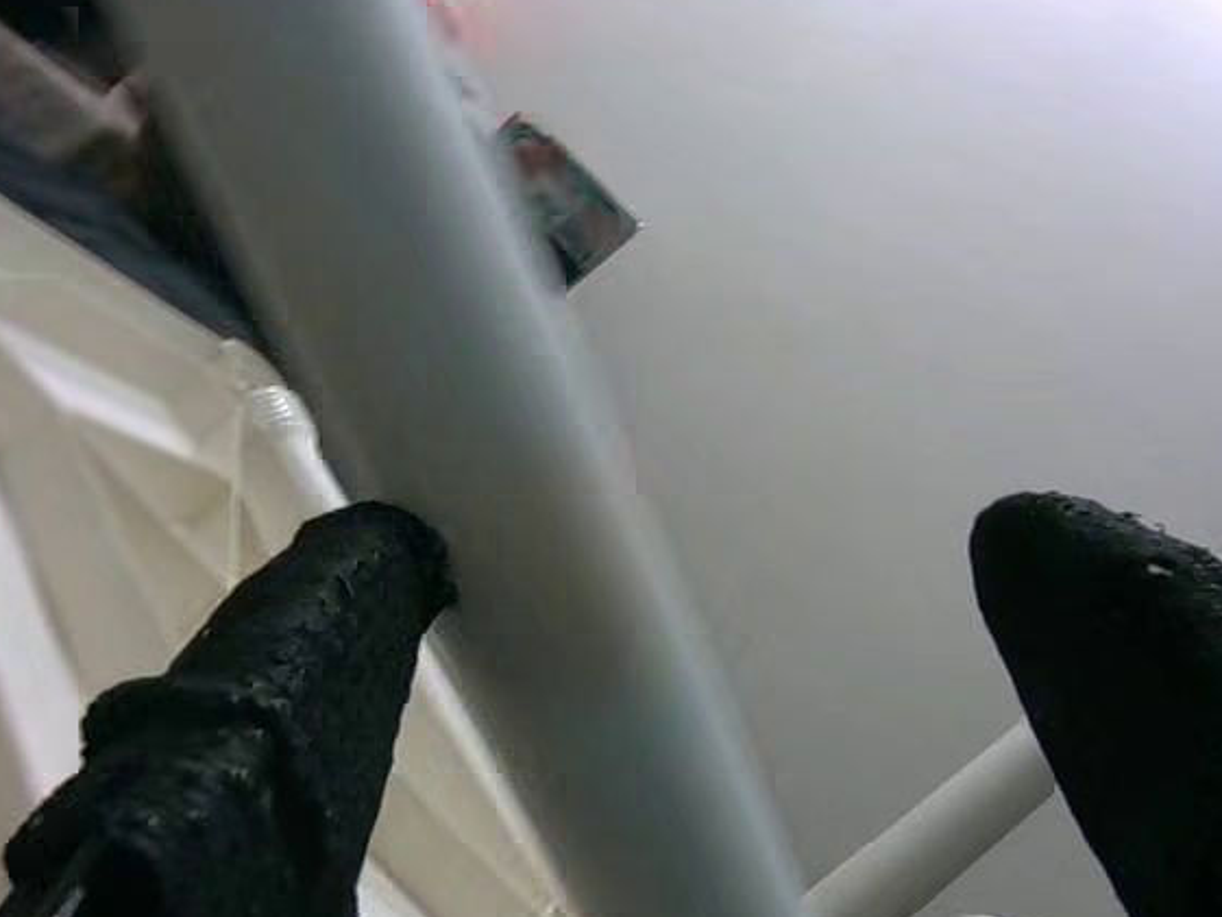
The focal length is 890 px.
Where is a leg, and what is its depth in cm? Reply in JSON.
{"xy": [441, 414], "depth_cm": 9.0}
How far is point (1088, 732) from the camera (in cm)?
7.8
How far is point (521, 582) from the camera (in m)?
0.096
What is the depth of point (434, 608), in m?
0.094
